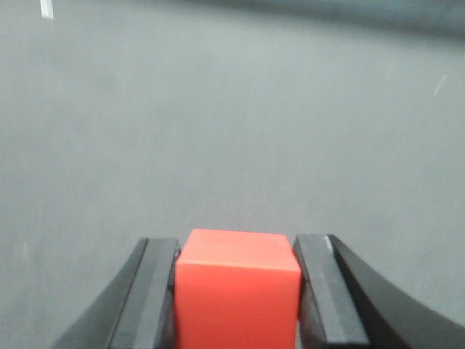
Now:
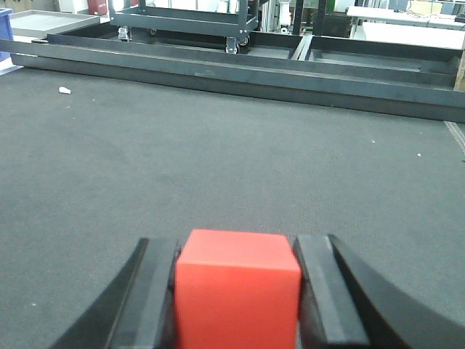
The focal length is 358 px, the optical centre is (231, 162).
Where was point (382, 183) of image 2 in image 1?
[398, 121]
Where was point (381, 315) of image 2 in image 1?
on the gripper
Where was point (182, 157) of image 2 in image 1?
[180, 88]
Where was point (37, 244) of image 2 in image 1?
[23, 183]
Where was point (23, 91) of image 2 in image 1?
[0, 8]
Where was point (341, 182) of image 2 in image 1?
[354, 119]
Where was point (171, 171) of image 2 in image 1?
[167, 104]
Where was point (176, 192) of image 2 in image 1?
[173, 128]
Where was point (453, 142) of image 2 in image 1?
out of view
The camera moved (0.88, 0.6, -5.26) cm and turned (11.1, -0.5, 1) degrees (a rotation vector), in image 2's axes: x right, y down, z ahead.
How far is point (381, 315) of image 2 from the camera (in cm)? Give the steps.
Same point in image 1: it moves with the camera, so can't triangulate
Estimated depth ≈ 7.2 cm
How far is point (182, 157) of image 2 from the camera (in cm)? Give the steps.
Same point in image 1: (180, 88)
Lens distortion: small
With the camera's turn undone = (180, 88) rotated by (-11.1, 0.5, -1) degrees = (184, 159)
Shift in x = 184 - 182 = 2 px, too small to triangulate
Estimated depth ≈ 71.5 cm
